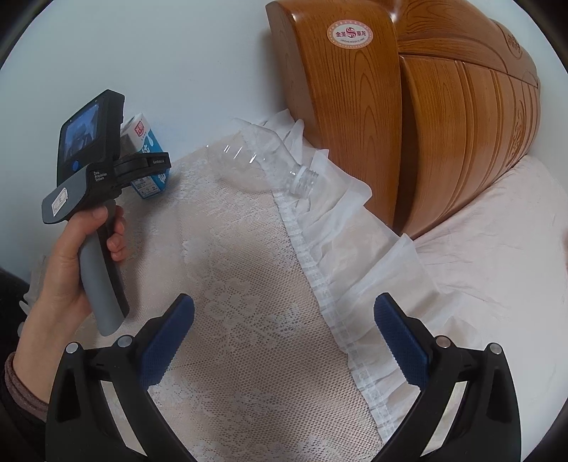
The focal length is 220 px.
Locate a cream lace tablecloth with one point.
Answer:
(248,302)

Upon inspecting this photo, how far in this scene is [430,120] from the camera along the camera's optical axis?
227 mm

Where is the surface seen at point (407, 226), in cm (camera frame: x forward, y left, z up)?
(37.5, -23.9, 1.5)

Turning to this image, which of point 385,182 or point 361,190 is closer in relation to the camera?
point 361,190

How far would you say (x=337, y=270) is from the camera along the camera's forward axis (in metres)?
0.172

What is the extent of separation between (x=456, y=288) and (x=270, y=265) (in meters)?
0.485

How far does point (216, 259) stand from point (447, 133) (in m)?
0.375

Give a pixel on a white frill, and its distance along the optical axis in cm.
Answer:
[329, 248], 18.3 cm

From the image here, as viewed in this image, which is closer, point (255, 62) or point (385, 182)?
point (255, 62)

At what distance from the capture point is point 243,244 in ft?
0.678

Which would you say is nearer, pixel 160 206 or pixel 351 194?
pixel 351 194

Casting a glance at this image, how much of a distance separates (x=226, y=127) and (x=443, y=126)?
0.337m

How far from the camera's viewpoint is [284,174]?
0.239m

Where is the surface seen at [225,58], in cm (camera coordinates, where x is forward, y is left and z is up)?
(21.4, 7.5, 23.1)

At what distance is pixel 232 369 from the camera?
0.147m

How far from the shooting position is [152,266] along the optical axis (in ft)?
0.700

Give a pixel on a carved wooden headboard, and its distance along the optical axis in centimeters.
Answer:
[408,106], 22.2 centimeters

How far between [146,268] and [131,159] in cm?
12.5

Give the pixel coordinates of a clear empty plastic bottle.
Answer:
[269,166]

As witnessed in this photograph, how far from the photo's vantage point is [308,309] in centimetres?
16.3

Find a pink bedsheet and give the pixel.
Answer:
[497,267]

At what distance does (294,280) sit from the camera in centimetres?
17.9
